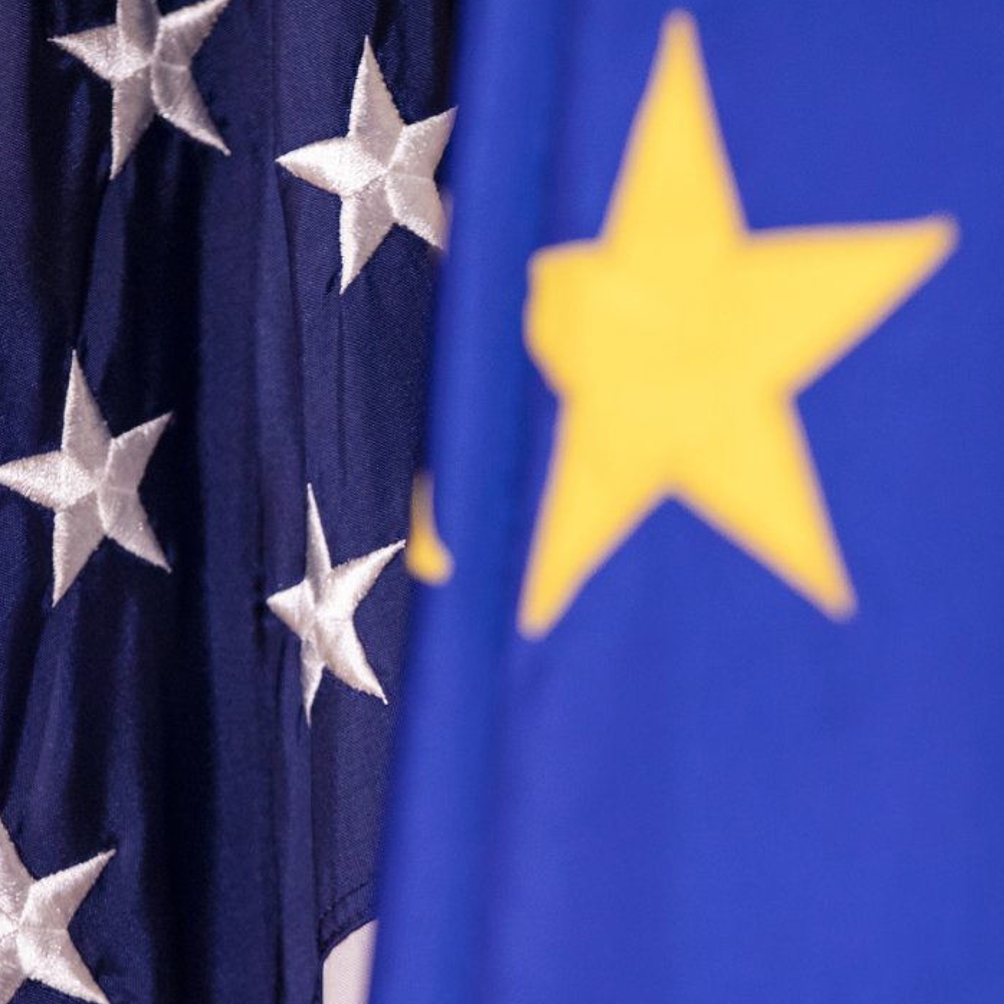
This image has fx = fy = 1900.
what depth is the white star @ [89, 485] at 49.3 cm, roughly.
